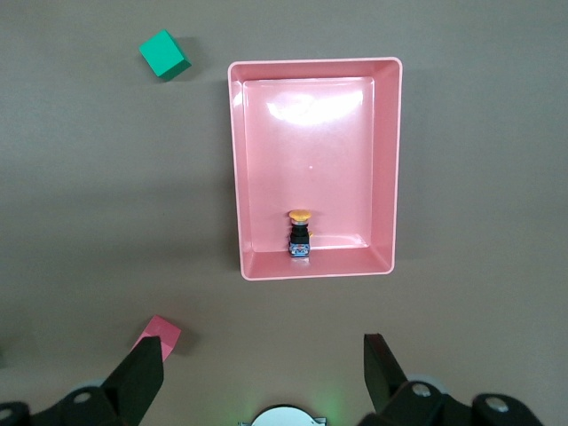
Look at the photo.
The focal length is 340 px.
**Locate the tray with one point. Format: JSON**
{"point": [306, 160]}

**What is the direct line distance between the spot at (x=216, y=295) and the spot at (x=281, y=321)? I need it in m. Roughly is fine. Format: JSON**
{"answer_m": 0.14}

